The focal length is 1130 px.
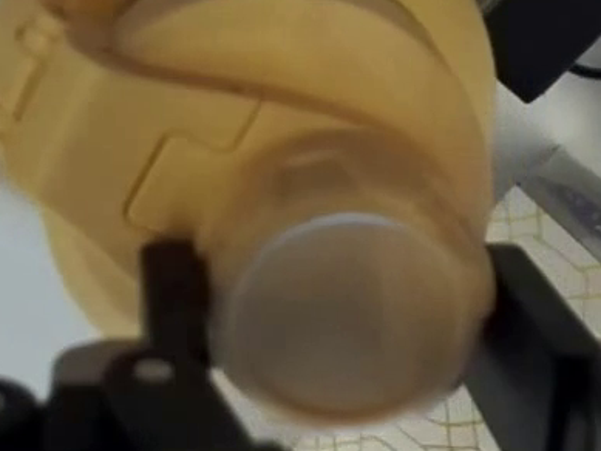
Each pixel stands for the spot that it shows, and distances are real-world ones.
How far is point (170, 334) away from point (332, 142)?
0.040 meters

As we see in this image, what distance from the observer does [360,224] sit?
0.484 feet

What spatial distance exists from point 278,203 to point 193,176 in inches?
0.70

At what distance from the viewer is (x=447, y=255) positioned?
15.2cm

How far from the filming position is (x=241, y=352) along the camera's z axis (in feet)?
0.501

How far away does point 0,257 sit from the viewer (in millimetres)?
432

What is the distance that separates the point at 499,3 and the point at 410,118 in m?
0.172

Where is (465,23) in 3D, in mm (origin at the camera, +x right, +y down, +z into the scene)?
(27, -34, 199)

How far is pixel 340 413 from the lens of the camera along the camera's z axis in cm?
15.8

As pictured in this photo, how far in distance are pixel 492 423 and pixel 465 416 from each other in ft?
0.591

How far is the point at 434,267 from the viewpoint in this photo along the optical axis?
0.497 ft

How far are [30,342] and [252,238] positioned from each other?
0.321 meters

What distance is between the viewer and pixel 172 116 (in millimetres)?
159

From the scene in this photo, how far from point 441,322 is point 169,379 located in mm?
45

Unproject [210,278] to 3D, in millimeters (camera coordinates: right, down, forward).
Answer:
(-12, 7, 153)

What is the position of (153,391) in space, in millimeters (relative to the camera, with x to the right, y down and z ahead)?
(-16, 18, 121)

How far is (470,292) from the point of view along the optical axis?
0.507 feet

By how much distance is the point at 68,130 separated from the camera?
162mm
